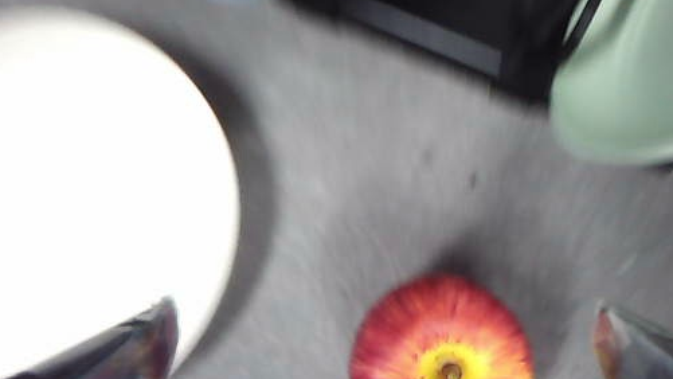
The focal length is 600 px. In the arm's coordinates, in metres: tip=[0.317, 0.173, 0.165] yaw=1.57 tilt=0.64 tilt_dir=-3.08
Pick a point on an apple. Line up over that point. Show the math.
Apple: at (442, 371)
Going straight down, the gripper lands at: (397, 337)
Error right in the picture: about 0.016 m
Error up in the picture: about -0.011 m
Picture right, in the arm's axes = (cos(yaw), sin(yaw)) = (cos(1.57), sin(1.57)) = (0.001, 1.000)
Picture up, in the arm's axes = (-sin(yaw), cos(yaw)) = (-1.000, 0.001)
Move = error right * picture right + error up * picture up = 0.016 * (0.001, 1.000) + (-0.011) * (-1.000, 0.001) = (0.011, 0.016) m
Goal = tip + move = (0.317, 0.173) + (0.011, 0.016) = (0.328, 0.189) m
Length of the move = sqrt(0.011^2 + 0.016^2) = 0.019 m
Already lined up (within 0.02 m)? 0.019 < 0.02, so yes
